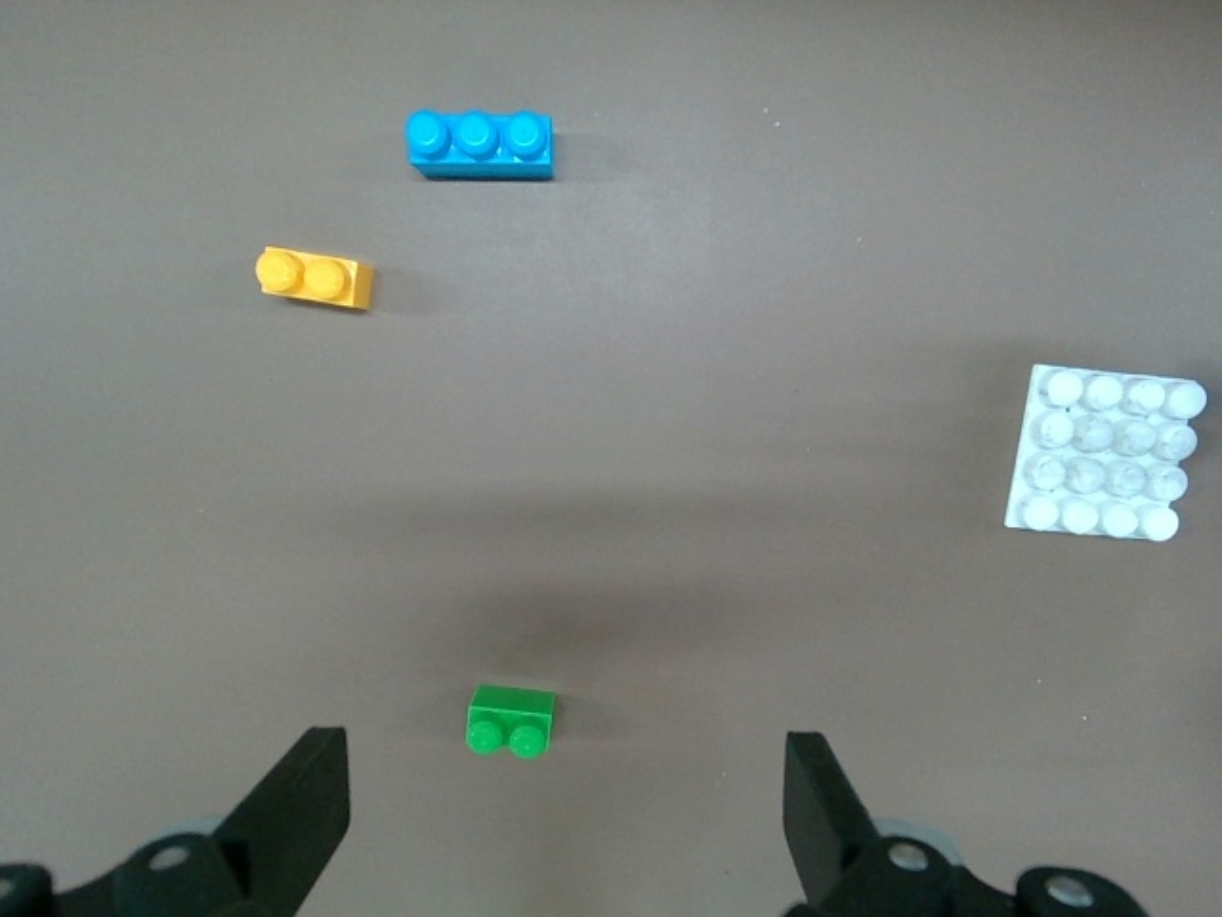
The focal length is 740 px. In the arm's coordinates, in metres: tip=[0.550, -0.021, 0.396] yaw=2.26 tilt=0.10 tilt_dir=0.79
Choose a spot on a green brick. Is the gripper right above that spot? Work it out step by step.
Green brick: pixel (510, 717)
Going straight down, the gripper lands at: (597, 450)
Error right in the image ≈ -0.072 m
Error up in the image ≈ -0.197 m
Image right, in the arm's axes = (cos(yaw), sin(yaw)) = (cos(2.26), sin(2.26)) = (-0.636, 0.772)
Image up, in the arm's axes = (-sin(yaw), cos(yaw)) = (-0.772, -0.636)
Move = error right * image right + error up * image up = -0.072 * (-0.636, 0.772) + (-0.197) * (-0.772, -0.636) = (0.198, 0.070) m
Target = tip + move = (0.550, -0.021) + (0.198, 0.070) = (0.748, 0.049) m
Length of the move = sqrt(0.198^2 + 0.070^2) = 0.210 m
Lined up (within 0.02 m)? 0.210 >= 0.02, so no
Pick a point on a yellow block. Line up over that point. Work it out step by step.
Yellow block: pixel (298, 276)
Going straight down, the gripper lands at: (597, 450)
Error right in the image ≈ -0.194 m
Error up in the image ≈ 0.129 m
Image right, in the arm's axes = (cos(yaw), sin(yaw)) = (cos(2.26), sin(2.26)) = (-0.636, 0.772)
Image up, in the arm's axes = (-sin(yaw), cos(yaw)) = (-0.772, -0.636)
Move = error right * image right + error up * image up = -0.194 * (-0.636, 0.772) + 0.129 * (-0.772, -0.636) = (0.024, -0.232) m
Target = tip + move = (0.550, -0.021) + (0.024, -0.232) = (0.574, -0.253) m
Length of the move = sqrt(0.024^2 + (-0.232)^2) = 0.233 m
Lined up before moving (within 0.02 m)? 0.233 >= 0.02, so no
